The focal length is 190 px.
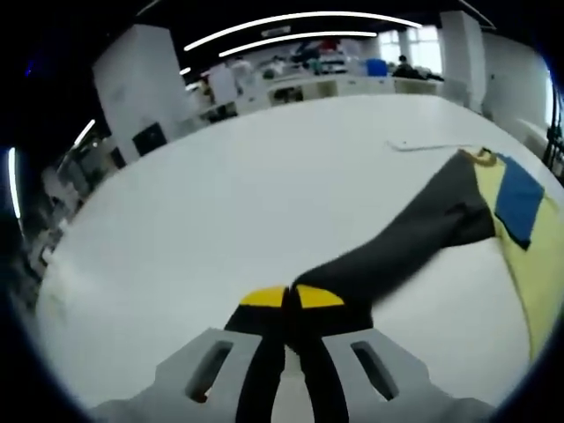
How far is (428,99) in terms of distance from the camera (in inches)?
24.91

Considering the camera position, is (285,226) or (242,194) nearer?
(285,226)

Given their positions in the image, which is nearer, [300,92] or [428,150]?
[428,150]

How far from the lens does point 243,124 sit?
636 millimetres

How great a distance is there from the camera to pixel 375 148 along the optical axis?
0.31 metres

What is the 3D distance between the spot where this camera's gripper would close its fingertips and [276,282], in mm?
45

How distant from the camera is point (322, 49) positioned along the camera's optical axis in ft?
13.63

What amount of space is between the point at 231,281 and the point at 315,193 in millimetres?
153

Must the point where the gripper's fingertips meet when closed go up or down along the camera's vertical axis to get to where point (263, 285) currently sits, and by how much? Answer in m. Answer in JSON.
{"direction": "down", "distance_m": 0.023}

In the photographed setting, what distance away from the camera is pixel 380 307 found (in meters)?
0.12

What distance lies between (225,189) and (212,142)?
0.34 m

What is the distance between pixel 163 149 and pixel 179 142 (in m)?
0.11

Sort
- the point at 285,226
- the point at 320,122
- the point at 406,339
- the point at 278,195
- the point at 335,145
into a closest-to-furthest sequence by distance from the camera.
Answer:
the point at 406,339 → the point at 285,226 → the point at 278,195 → the point at 335,145 → the point at 320,122

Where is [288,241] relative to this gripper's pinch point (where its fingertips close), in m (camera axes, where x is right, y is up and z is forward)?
(0.002, 0.014, 0.074)

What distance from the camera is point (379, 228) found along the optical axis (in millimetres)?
183

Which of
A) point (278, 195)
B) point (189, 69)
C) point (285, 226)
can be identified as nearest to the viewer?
point (285, 226)

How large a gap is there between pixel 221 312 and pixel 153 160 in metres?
0.81

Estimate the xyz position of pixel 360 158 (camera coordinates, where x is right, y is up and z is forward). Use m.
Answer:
(0.122, 0.083, 0.295)

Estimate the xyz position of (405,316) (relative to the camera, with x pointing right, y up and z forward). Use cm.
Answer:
(9.4, -8.8, 10.9)

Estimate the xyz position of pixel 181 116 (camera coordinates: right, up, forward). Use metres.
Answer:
(-1.495, 1.257, 2.083)

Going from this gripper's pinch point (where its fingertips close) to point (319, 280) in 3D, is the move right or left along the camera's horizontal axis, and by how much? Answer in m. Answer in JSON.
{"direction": "right", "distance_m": 0.025}

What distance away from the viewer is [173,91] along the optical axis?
1.96 metres

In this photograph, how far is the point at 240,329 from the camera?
2.55 inches

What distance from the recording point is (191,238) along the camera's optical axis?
0.761 feet

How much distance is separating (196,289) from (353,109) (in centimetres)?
63.4

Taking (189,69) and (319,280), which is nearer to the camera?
(319,280)

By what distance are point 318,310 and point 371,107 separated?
657 millimetres
